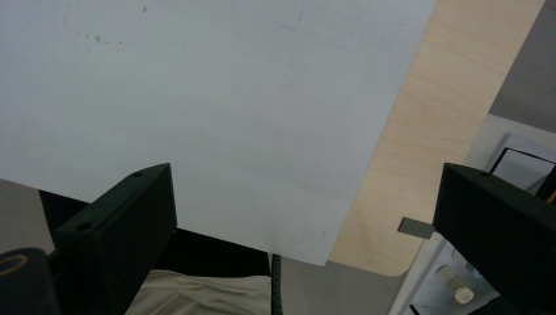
depth of the spot at (64, 15)
In centimetres, please. Just the number. 33.2
What's the straight distance from the spot at (249, 46) over to the spot at (177, 16) (centimetres)? Just the number. 9.1
how far is the spot at (218, 171) from the spot at (41, 72) in real life
In centimetres, please. Just the number. 24.7
Tell me which of the spot at (71, 301) and the spot at (177, 16) is more distant from the lens. spot at (177, 16)
Depth estimate for the spot at (218, 171), please. In centimetres, please. Just the number. 38.3
Find the distance between the spot at (41, 72) and the camera. In centimetres, please. Just the number. 34.9
